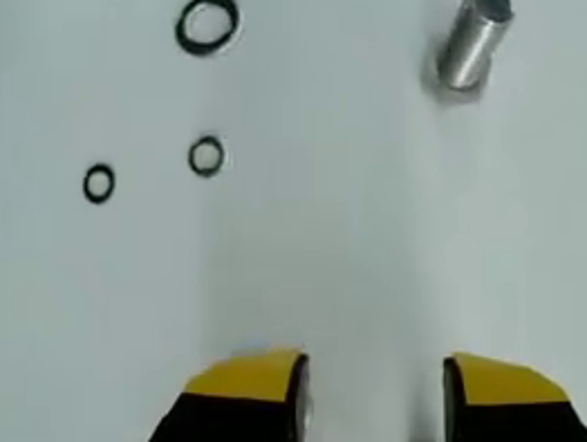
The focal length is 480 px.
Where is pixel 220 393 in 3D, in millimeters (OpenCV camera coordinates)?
(-15, 35, 91)

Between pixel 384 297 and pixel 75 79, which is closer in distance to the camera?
pixel 384 297

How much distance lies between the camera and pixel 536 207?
0.634 feet

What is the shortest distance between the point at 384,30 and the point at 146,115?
0.12m

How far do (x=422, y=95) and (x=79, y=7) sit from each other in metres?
0.19

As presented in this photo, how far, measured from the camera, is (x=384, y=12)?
209 millimetres

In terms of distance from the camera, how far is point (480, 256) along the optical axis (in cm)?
19.4

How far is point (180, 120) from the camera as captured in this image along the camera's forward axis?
0.21 metres

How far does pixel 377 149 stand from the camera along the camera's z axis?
20.3cm

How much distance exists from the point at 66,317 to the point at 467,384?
188 millimetres

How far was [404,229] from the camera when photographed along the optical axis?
198 mm

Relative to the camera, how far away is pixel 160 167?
0.21 meters

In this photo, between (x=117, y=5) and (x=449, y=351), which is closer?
(x=449, y=351)

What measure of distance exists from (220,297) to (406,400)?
0.297 ft

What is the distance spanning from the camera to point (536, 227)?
0.631ft

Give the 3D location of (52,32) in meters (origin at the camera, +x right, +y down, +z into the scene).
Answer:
(-0.138, -0.098, 0.226)

